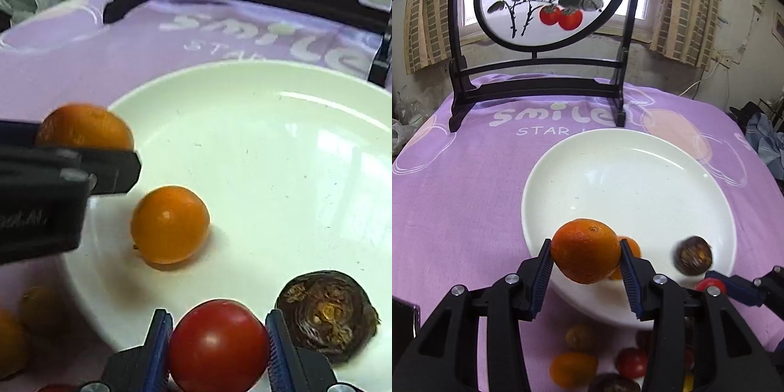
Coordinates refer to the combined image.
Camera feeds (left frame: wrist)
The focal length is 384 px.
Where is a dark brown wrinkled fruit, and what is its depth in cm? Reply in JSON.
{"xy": [326, 315], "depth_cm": 15.1}
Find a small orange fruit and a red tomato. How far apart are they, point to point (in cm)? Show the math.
Small orange fruit: pixel (169, 225), depth ≈ 18.0 cm
Red tomato: pixel (219, 348), depth ≈ 9.7 cm
Gap in the image plane ≈ 4.0 cm
Depth gap = 18.0 - 9.7 = 8.3 cm
Distance = sqrt(gap in the image plane^2 + depth gap^2) = sqrt(4.0^2 + 8.3^2) = 9.2 cm
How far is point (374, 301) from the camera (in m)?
0.184
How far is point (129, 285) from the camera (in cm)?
18.8
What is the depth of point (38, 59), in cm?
36.0
